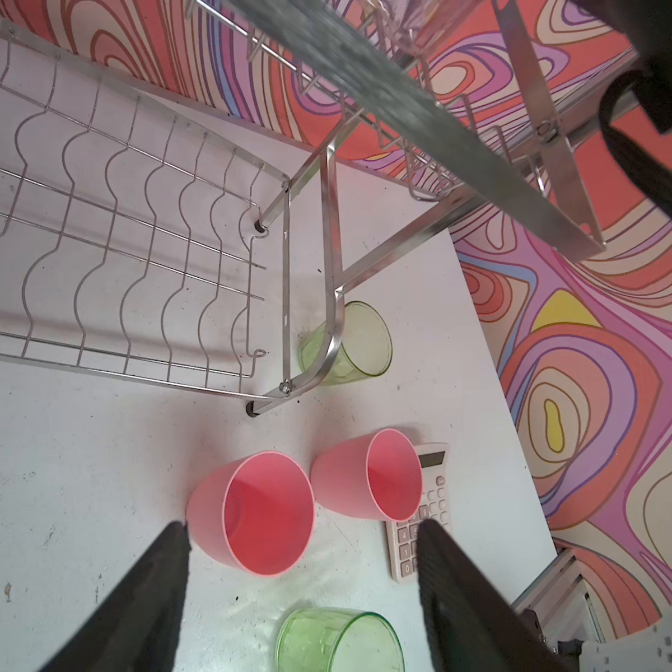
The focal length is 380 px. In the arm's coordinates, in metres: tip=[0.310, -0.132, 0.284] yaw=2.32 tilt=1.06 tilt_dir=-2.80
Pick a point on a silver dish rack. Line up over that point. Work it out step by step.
Silver dish rack: at (115, 276)
Where the gripper would land: (93, 537)
Gap right in the image ≈ -0.028 m, ignoring height (the point only appears right of the landing spot because of the viewpoint)
Gap up in the image ≈ 0.212 m
Image right, in the arm's axes = (cos(yaw), sin(yaw)) = (cos(2.32), sin(2.32)) = (-0.681, 0.732)
Image up, in the arm's axes = (-sin(yaw), cos(yaw)) = (-0.732, -0.681)
Move = gap right × image right + gap up × image up = -0.028 × (-0.681, 0.732) + 0.212 × (-0.732, -0.681) = (-0.136, -0.165) m
New position = tip + move = (0.310, -0.132) + (-0.136, -0.165) = (0.174, -0.297) m
Length of the move = √((-0.136)² + (-0.165)²) = 0.214 m
Lined up before the move (within 0.02 m)? 0.214 ≥ 0.02, so no
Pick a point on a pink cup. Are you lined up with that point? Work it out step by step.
Pink cup: at (365, 477)
Where the gripper would land: (93, 537)
Gap right in the image ≈ 0.197 m
Gap up in the image ≈ 0.045 m
Image right, in the arm's axes = (cos(yaw), sin(yaw)) = (cos(2.32), sin(2.32)) = (-0.681, 0.732)
Image up, in the arm's axes = (-sin(yaw), cos(yaw)) = (-0.732, -0.681)
Move = gap right × image right + gap up × image up = 0.197 × (-0.681, 0.732) + 0.045 × (-0.732, -0.681) = (-0.167, 0.114) m
New position = tip + move = (0.310, -0.132) + (-0.167, 0.114) = (0.143, -0.018) m
Length of the move = √((-0.167)² + 0.114²) = 0.202 m
Lined up (within 0.02 m)? 0.202 ≥ 0.02, so no
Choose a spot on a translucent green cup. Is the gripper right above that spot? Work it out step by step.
Translucent green cup: at (327, 640)
Where the gripper would land: (93, 537)
Gap right in the image ≈ 0.170 m
Gap up in the image ≈ -0.068 m
Image right, in the arm's axes = (cos(yaw), sin(yaw)) = (cos(2.32), sin(2.32)) = (-0.681, 0.732)
Image up, in the arm's axes = (-sin(yaw), cos(yaw)) = (-0.732, -0.681)
Move = gap right × image right + gap up × image up = 0.170 × (-0.681, 0.732) + (-0.068) × (-0.732, -0.681) = (-0.066, 0.171) m
New position = tip + move = (0.310, -0.132) + (-0.066, 0.171) = (0.244, 0.039) m
Length of the move = √((-0.066)² + 0.171²) = 0.183 m
Lined up (within 0.02 m)? 0.183 ≥ 0.02, so no
